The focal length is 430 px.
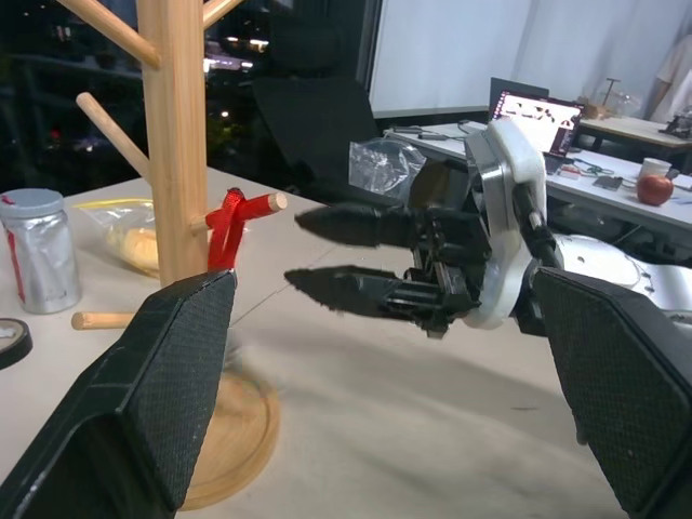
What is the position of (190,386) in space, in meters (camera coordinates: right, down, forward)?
(-0.027, 0.022, 0.075)

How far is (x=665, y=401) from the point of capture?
0.198 feet

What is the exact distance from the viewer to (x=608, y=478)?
0.239 feet

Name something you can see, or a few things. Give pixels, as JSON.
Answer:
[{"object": "laptop", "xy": [531, 112]}]

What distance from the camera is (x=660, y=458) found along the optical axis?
2.40 inches

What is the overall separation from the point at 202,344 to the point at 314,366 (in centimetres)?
32.6

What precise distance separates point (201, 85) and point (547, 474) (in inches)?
14.04

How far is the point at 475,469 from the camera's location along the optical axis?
1.037 feet

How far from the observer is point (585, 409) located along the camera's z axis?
0.261 ft

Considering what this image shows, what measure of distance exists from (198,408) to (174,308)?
0.019 metres

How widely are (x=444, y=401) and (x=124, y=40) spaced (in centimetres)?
34.6

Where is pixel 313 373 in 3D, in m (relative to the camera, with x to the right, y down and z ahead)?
(-0.029, 0.104, 0.388)

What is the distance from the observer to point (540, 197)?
0.636 feet

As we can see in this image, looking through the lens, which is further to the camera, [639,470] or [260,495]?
[260,495]

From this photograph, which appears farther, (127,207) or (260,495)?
(127,207)

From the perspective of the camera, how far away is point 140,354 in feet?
0.210

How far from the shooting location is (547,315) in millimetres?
96

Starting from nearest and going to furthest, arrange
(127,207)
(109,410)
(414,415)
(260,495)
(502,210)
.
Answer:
(109,410)
(502,210)
(260,495)
(414,415)
(127,207)
